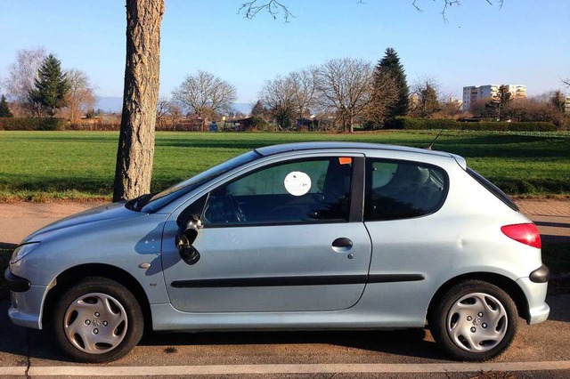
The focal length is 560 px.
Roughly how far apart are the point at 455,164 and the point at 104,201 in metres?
9.07

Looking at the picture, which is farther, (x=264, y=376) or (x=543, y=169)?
(x=543, y=169)

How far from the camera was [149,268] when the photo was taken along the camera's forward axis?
3.98 meters

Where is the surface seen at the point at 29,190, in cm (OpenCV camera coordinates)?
(-600, 3, 1306)

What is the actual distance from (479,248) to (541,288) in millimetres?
617

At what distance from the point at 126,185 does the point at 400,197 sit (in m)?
3.57

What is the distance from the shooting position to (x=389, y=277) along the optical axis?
4.09 m

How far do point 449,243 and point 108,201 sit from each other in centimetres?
910

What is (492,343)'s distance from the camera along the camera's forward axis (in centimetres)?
419

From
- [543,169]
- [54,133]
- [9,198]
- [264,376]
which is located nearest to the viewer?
[264,376]

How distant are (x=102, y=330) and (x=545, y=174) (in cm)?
1594

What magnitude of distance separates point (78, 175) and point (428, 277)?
15.2 m

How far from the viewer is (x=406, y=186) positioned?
4.27 m

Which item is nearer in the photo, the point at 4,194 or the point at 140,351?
the point at 140,351

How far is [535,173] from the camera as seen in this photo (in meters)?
17.2

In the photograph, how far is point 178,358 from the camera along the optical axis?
418cm

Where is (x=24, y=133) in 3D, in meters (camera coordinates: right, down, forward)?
(-30.87, -6.60, 65.88)

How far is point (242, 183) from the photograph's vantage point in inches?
168

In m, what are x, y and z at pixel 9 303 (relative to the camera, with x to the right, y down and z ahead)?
(-2.67, 1.11, 5.38)

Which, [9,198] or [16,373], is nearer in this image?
[16,373]

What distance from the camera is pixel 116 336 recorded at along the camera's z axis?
4.06 metres

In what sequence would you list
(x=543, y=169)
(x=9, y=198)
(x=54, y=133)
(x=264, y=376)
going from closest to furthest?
(x=264, y=376)
(x=9, y=198)
(x=543, y=169)
(x=54, y=133)

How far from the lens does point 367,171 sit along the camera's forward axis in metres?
4.25
